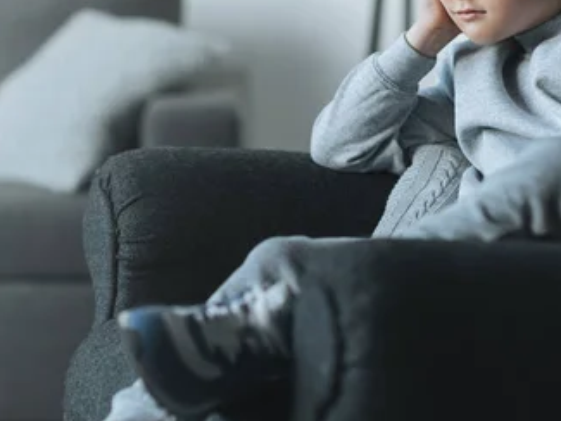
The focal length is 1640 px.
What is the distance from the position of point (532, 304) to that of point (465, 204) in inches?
8.0

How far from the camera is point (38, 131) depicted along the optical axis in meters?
3.03

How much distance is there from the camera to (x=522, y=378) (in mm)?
1349

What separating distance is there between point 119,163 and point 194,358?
1.89 ft

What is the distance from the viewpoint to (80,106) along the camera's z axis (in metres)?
3.03

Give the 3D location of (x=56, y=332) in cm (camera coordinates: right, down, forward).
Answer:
(-39, 21, 285)

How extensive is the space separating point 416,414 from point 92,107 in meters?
1.77

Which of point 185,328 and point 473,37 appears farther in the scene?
point 473,37

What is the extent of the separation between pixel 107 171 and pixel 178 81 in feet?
3.82

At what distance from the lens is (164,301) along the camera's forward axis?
1.91 meters

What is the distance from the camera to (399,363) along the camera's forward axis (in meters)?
1.32

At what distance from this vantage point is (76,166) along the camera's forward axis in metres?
2.92

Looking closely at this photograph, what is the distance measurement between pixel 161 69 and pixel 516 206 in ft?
5.46

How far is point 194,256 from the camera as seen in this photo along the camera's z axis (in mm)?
1909

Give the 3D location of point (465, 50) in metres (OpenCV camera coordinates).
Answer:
(0.23, -0.19, 2.00)

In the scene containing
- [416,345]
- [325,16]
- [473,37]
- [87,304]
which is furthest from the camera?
[325,16]

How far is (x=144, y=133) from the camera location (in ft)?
9.71

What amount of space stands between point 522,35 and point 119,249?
535mm

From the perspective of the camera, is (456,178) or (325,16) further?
(325,16)

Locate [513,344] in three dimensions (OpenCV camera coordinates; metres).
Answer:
(0.19, 0.11, 1.34)

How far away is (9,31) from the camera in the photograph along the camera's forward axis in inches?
132

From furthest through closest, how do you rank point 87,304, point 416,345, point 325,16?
1. point 325,16
2. point 87,304
3. point 416,345

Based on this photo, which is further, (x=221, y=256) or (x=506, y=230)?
(x=221, y=256)
